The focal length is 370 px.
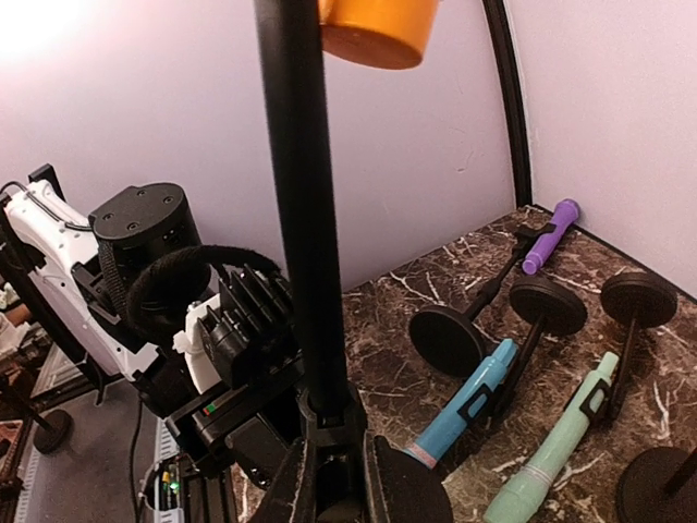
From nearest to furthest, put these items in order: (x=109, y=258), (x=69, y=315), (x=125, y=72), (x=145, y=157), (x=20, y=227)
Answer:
1. (x=109, y=258)
2. (x=20, y=227)
3. (x=125, y=72)
4. (x=145, y=157)
5. (x=69, y=315)

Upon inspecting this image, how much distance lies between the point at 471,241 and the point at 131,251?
0.638m

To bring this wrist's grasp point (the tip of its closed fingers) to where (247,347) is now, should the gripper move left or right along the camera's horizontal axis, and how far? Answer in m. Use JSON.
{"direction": "left", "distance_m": 0.028}

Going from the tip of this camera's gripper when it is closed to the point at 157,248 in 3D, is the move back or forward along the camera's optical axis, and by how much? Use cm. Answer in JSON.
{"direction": "forward", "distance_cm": 8.3}

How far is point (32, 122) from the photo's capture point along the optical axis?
426 mm

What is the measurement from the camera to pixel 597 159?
0.526 metres

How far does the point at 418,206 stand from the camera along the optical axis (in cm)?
71.7

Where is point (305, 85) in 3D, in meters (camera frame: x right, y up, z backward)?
(-0.006, 0.031, -0.060)

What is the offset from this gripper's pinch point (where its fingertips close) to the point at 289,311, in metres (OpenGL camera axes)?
(-0.016, 0.036, -0.024)

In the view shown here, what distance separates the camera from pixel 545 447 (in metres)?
0.306

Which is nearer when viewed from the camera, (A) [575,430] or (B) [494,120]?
(A) [575,430]

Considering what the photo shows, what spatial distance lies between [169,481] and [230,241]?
1.323 feet

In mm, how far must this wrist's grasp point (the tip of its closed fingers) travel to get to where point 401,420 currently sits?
381

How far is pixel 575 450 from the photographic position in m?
0.318

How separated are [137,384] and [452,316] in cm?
39.6

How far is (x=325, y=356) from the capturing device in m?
0.094

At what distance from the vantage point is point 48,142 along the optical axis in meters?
0.449

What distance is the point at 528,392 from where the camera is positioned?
40.3cm

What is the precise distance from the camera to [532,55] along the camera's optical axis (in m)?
0.555

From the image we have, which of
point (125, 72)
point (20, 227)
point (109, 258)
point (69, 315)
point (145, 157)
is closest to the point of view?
point (109, 258)

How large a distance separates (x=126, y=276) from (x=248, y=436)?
10.2 cm

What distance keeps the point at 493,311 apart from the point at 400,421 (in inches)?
8.87

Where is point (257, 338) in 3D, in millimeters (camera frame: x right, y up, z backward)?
(-25, -23, -112)

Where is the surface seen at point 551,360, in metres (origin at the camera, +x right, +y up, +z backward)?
(0.281, -0.129, -0.426)

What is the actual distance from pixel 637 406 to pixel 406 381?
309 mm

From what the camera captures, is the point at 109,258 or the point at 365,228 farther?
the point at 365,228
